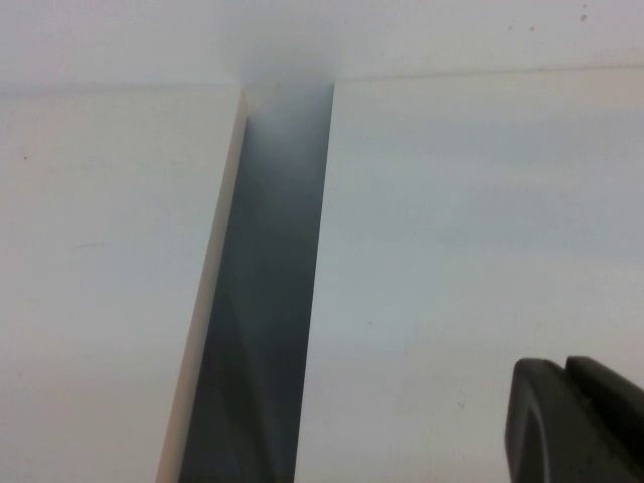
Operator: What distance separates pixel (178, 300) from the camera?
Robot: 0.388 metres, roughly.
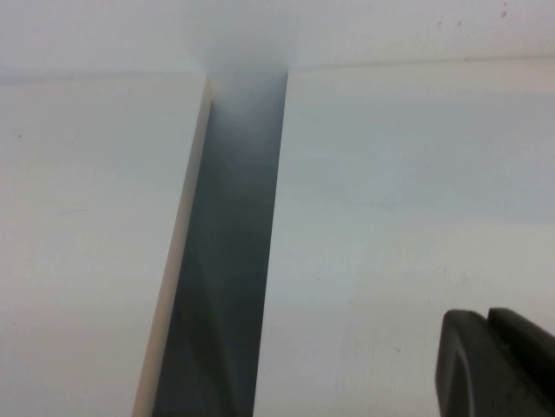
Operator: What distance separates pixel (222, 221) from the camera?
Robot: 0.757 metres, roughly.
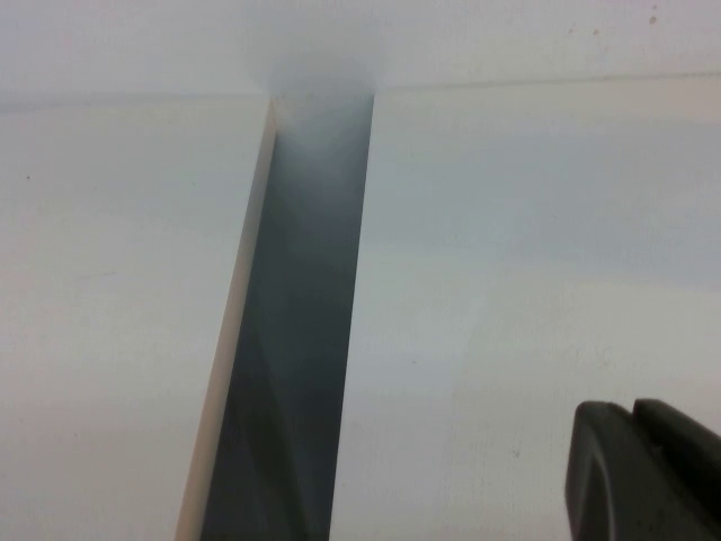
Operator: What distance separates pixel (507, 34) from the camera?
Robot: 0.570 metres, roughly.
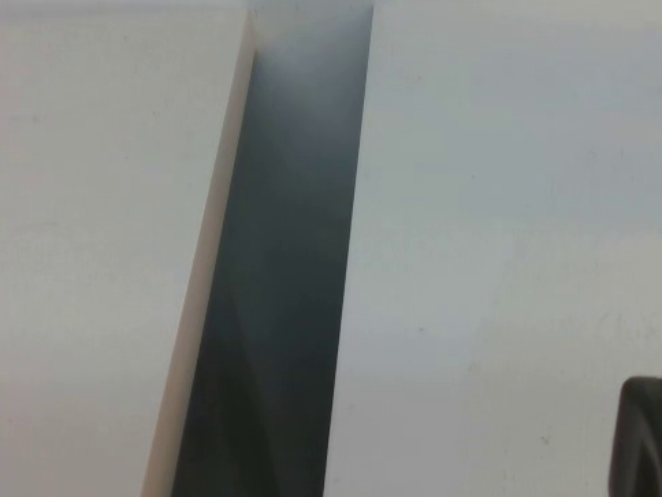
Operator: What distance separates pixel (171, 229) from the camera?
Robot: 0.426 metres, roughly.
